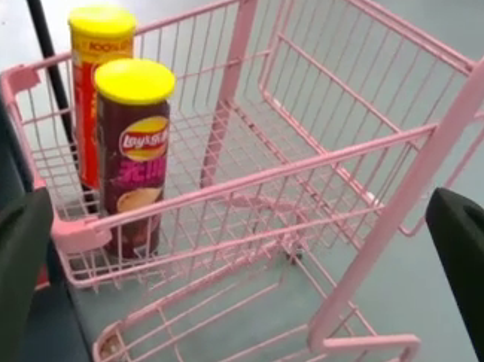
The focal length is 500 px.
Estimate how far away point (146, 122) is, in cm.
43.0
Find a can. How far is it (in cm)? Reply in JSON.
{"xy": [100, 23], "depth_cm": 50.7}
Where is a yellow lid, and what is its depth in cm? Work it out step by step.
Location: (136, 81)
Opposite edges: (96, 81), (174, 81)
Apparent span = 174 − 96 = 78 px
Physical span ≈ 6.8 cm
Distance = focal length × physical span / apparent span = 500 × 6.8 / 78 = 43.6 cm
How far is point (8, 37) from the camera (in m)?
1.952
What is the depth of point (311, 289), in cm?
121.0
